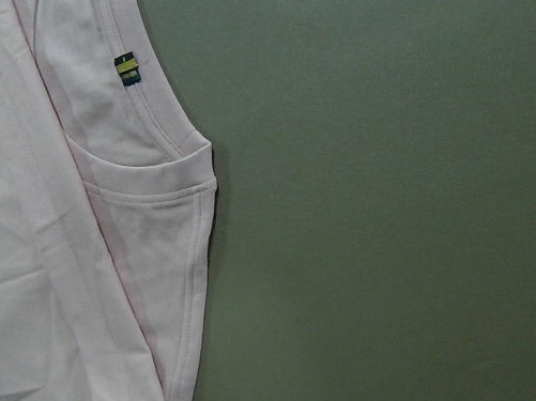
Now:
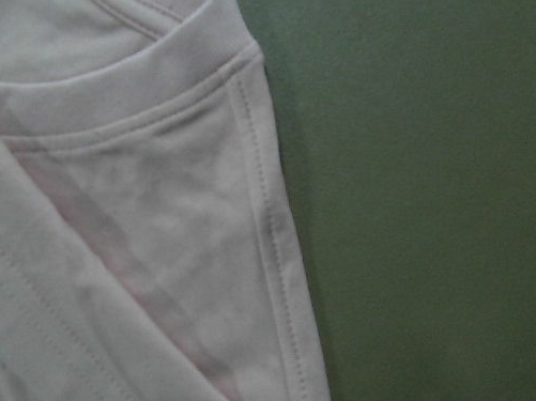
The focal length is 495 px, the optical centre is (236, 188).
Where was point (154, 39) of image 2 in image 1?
[167, 159]
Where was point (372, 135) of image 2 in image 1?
[258, 246]
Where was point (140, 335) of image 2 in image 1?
[118, 301]
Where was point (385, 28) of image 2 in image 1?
[281, 193]
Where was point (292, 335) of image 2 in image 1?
[188, 329]
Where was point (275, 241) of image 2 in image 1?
[194, 281]
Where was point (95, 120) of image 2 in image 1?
[128, 190]
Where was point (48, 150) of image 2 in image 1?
[103, 196]
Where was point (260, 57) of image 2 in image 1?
[214, 188]
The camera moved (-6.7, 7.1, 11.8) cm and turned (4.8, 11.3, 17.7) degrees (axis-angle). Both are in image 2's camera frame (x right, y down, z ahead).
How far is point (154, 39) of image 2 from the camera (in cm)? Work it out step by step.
In image 1: (167, 159)
Lens distortion: small
Corrected for the turn = (167, 159) rotated by (-4.8, -11.3, -17.7) degrees = (65, 239)
Shift in y = 239 - 39 = 200 px
Pixels from centre = 239 - 188 = 51 px
Depth = (focal length * move down - pixels from centre * move ahead) / shift = (495 * 7.1 - 51 * 11.8) / 200 = (3514.5 - 601.8) / 200 = 2912.7 / 200 = 14.6 cm
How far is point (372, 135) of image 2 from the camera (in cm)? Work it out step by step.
In image 1: (258, 246)
Lens distortion: small
Corrected for the turn = (258, 246) rotated by (-4.8, -11.3, -17.7) degrees = (184, 294)
Shift in x = 184 - 372 = -188 px
Pixels from centre = 184 - 236 = -52 px
Depth = (focal length * move right - pixels from centre * move ahead) / shift = (495 * (-6.7) - (-52) * 11.8) / (-188) = (-3316.5 - (-613.6)) / (-188) = -2702.9 / (-188) = 14.4 cm
